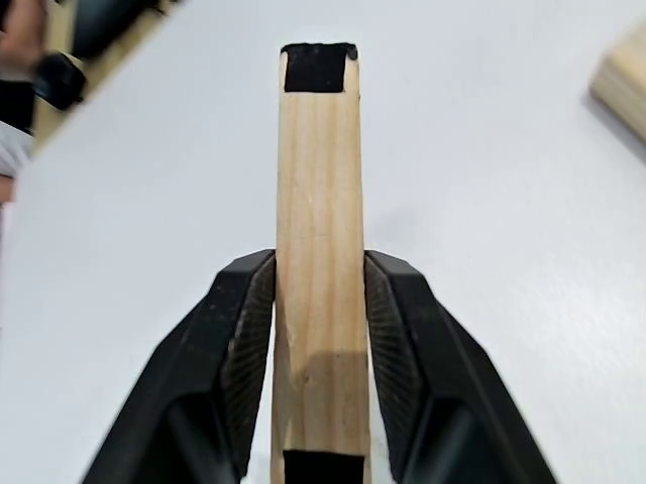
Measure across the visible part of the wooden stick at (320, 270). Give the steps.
True span ≈ 11.0 cm
Edge pixels: (320, 93), (320, 451)
Span in pixels = 451 − 93 = 358 px
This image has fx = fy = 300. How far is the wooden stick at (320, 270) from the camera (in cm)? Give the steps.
Depth = focal length × true span ÷ span in pixels = 300 × 11.0 ÷ 358 = 9.2 cm
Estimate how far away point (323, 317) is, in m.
0.090
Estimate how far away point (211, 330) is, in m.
0.061
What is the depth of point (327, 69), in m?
0.106
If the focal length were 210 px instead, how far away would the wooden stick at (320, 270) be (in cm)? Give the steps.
Depth = focal length × true span ÷ span in pixels = 210 × 11.0 ÷ 358 = 6.5 cm
